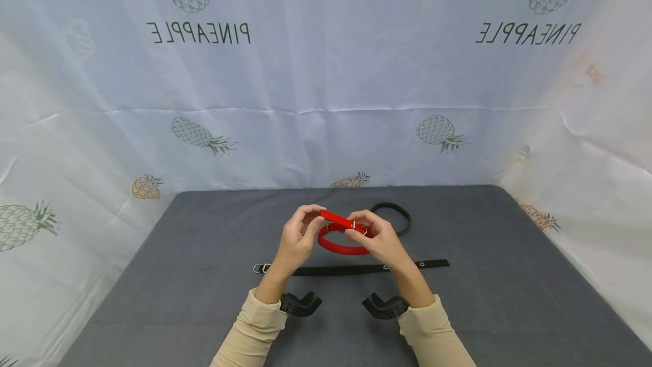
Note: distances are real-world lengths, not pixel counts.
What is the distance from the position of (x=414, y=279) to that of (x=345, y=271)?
216 millimetres

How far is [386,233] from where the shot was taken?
0.375 metres

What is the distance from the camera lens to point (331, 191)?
72.1cm

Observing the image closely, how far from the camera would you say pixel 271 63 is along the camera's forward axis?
0.465 metres

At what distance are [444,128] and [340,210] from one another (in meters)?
0.355

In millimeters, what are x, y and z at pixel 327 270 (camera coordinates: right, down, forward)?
(2, 222, 539)

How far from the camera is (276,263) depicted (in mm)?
357

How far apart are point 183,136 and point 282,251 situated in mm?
443

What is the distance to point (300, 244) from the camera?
14.06 inches

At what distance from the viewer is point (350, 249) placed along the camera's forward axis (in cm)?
46.9

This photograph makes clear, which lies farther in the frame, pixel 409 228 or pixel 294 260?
pixel 409 228

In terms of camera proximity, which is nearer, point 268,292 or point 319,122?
point 268,292

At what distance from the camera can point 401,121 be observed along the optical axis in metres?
0.576

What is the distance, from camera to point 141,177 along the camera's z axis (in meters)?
0.687

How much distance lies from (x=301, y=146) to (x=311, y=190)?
7.02 inches

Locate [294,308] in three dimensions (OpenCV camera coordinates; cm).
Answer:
(-4.9, 21.4, 36.1)

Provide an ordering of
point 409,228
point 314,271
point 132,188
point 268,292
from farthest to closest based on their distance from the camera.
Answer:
point 132,188, point 409,228, point 314,271, point 268,292

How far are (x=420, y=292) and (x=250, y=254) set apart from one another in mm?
383

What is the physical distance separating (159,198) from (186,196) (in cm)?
13.8

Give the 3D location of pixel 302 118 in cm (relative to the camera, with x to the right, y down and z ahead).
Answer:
(-5.6, -16.7, 54.2)

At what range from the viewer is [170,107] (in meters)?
0.537

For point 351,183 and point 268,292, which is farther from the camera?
point 351,183

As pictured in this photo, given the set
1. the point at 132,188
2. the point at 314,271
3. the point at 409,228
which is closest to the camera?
the point at 314,271
